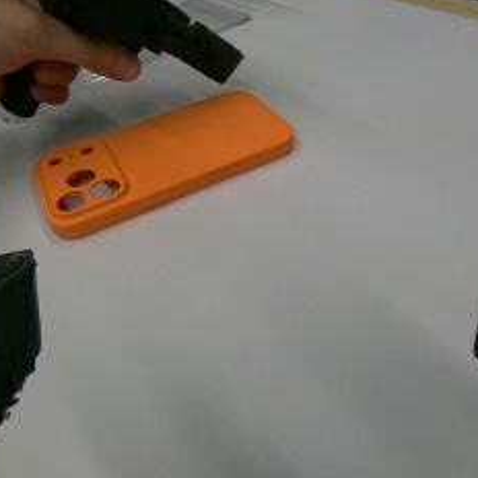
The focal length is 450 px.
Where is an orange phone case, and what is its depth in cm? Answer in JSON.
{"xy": [110, 176], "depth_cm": 25.6}
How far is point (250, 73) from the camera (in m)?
0.353
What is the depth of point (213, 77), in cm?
30.8
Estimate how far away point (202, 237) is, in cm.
23.3
